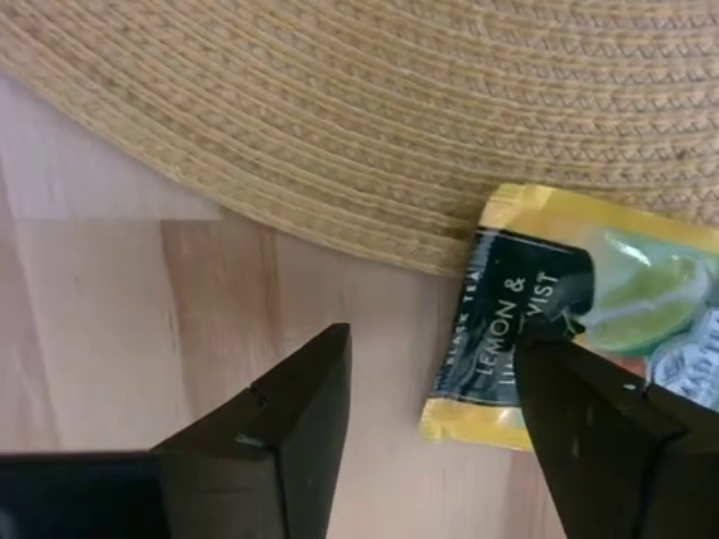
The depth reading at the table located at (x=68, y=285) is 0.112 m.
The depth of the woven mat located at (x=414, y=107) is 0.098 m.
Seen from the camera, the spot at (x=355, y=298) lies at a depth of 0.111 m.
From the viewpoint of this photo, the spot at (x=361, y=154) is 0.101 m away.
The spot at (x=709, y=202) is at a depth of 0.102 m.
